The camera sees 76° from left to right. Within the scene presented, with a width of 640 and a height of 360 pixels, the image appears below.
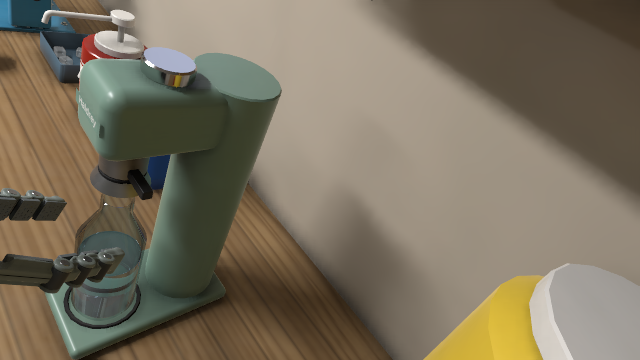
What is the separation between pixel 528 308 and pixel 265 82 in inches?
13.70

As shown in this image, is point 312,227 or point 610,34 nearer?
point 610,34

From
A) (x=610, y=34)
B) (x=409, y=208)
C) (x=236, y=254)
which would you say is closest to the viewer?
(x=610, y=34)

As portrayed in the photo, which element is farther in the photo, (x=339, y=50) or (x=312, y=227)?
(x=312, y=227)

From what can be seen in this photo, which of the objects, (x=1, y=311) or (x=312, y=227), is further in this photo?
(x=312, y=227)

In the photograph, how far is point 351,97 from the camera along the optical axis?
691mm

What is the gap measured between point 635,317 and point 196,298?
0.55m

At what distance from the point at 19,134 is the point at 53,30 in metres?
0.45

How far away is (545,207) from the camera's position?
20.04 inches

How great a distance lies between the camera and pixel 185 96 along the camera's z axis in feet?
1.30

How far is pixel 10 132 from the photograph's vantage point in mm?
776

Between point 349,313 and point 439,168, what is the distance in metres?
0.33

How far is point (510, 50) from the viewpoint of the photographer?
0.51 metres

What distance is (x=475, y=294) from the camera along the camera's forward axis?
0.59 m

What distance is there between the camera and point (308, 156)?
78.8cm

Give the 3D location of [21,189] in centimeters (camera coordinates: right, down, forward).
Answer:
(-50.2, 1.6, 69.1)

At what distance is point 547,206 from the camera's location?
19.97 inches

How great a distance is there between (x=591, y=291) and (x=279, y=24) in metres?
0.67

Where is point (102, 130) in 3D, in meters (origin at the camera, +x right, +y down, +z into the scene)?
(-0.194, -0.044, 0.366)

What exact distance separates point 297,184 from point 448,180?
0.33 metres

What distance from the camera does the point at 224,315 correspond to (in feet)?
2.16

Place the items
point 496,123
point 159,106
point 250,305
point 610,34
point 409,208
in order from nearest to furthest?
1. point 159,106
2. point 610,34
3. point 496,123
4. point 409,208
5. point 250,305

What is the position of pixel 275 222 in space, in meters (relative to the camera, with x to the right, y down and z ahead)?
(-0.094, 0.090, 0.870)
